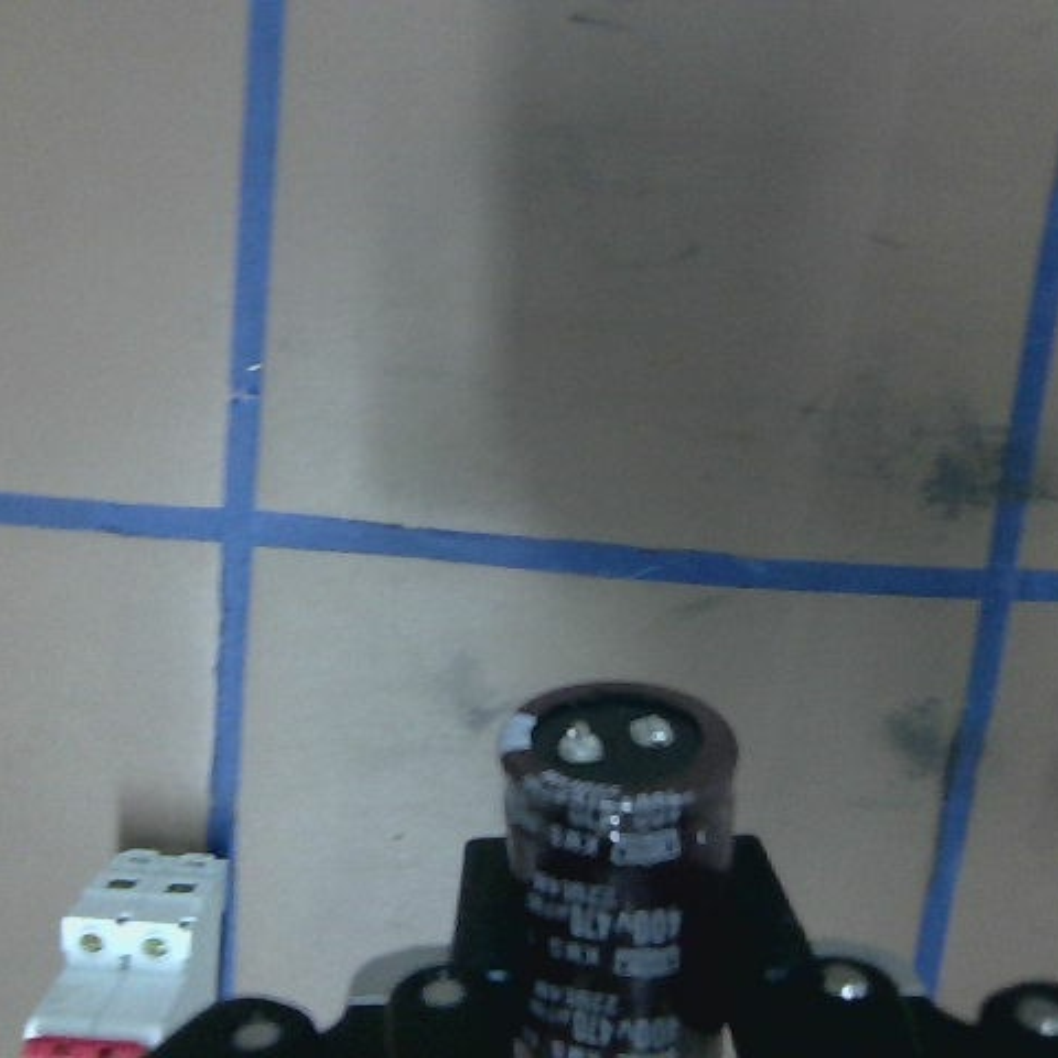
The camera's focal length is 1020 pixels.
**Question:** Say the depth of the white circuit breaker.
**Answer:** approx. 28.8 centimetres

